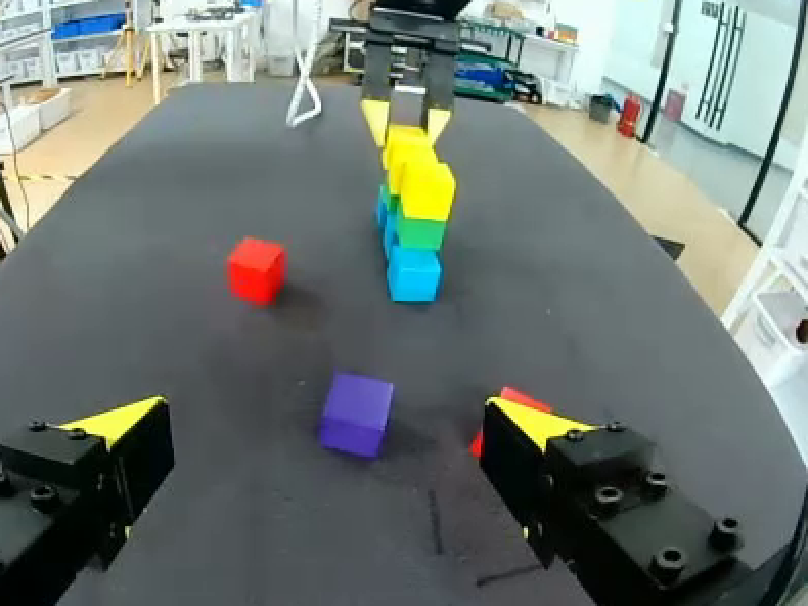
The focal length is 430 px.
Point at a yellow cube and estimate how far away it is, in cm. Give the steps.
Location: (426, 181)
Edges: (428, 162), (428, 220)
Size in the image = 220 - 162 = 58 px
Actual size ≈ 3.8 cm
Depth = focal length * actual size / size in the image = 430 * 3.8 / 58 = 28.2 cm
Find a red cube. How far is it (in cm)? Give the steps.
Location: (254, 263)
Edges: (249, 300), (261, 239)
Size in the image = sqrt((261 - 249)^2 + (300 - 239)^2) = 62 px
Actual size ≈ 4.2 cm
Depth = focal length * actual size / size in the image = 430 * 4.2 / 62 = 29.1 cm
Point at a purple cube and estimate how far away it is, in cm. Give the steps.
Location: (354, 422)
Edges: (326, 407), (386, 422)
Size in the image = sqrt((386 - 326)^2 + (422 - 407)^2) = 62 px
Actual size ≈ 2.8 cm
Depth = focal length * actual size / size in the image = 430 * 2.8 / 62 = 19.4 cm
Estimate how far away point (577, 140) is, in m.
3.31
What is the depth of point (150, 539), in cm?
15.1
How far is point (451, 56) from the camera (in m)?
0.33
